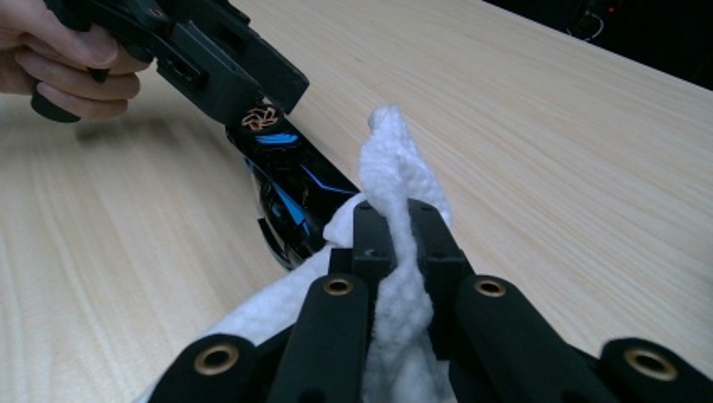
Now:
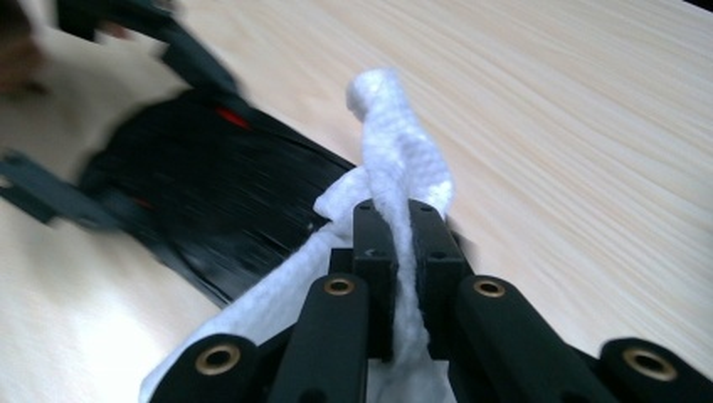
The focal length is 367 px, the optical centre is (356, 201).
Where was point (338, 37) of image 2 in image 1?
[377, 107]
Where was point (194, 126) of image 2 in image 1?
moved
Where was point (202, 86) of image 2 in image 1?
moved
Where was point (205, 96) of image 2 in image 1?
moved
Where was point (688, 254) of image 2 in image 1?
[689, 302]
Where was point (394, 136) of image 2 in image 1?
moved
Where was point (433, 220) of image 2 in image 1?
on the gripper
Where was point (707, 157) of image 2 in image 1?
[706, 217]
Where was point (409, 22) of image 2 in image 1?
[437, 95]
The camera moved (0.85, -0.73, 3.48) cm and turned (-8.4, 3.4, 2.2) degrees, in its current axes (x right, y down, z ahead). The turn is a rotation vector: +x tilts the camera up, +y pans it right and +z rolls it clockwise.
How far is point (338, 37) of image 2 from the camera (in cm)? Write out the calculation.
In image 1: (377, 107)
Lens distortion: small
Without the rotation = (377, 107) rotated by (8.4, -3.4, -2.2) degrees = (351, 47)
Disparity in x = 351 - 338 = 13 px
Pixels from centre = 351 - 356 = -5 px
Depth = (focal length · move right - pixels from centre · move ahead) / disparity = (367 · 0.85 - (-5) · 3.48) / 13 = (311.95 - (-17.4)) / 13 = 329.35 / 13 = 25.3 cm
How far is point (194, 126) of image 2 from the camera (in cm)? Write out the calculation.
In image 1: it moved, so can't triangulate
Depth ≈ 14.5 cm
